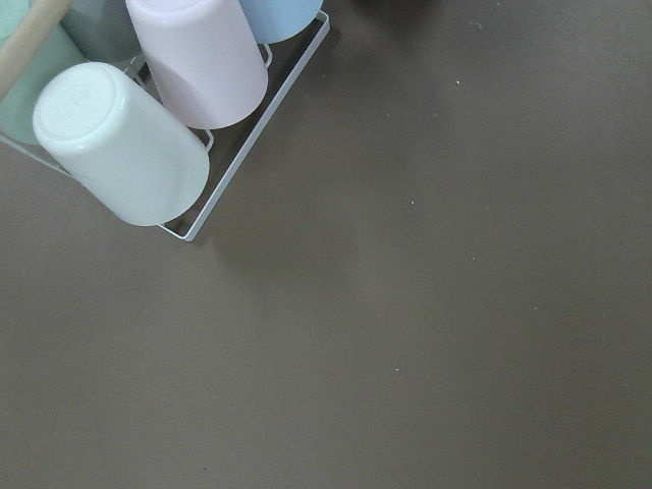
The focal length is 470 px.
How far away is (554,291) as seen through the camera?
1.216ft

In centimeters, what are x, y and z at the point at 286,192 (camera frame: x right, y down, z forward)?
(-3.3, -4.7, 39.9)

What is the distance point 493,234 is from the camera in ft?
1.25

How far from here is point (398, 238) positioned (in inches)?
15.19

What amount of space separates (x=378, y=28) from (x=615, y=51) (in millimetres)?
199

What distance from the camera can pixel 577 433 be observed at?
1.166ft

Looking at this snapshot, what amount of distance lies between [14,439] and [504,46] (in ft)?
1.72

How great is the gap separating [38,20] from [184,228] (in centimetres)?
19.0

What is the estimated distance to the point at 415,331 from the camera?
37.5 centimetres

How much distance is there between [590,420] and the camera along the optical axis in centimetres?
35.6

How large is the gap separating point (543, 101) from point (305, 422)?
0.33 meters

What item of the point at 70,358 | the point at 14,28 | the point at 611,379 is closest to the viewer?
the point at 14,28

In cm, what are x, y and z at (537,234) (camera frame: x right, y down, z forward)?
(16.8, -1.0, 37.8)

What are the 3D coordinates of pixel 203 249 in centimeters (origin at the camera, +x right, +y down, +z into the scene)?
(-10.3, 0.1, 39.7)

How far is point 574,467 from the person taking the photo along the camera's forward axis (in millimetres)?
352

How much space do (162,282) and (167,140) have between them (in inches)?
6.08

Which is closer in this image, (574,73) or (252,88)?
(252,88)

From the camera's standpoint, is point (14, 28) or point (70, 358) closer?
point (14, 28)

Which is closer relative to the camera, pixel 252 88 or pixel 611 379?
pixel 252 88

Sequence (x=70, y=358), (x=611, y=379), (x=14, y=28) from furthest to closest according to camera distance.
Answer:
(x=70, y=358) > (x=611, y=379) > (x=14, y=28)

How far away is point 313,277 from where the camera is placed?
38.7 centimetres

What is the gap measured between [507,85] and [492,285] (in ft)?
0.56

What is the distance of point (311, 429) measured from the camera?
1.215ft
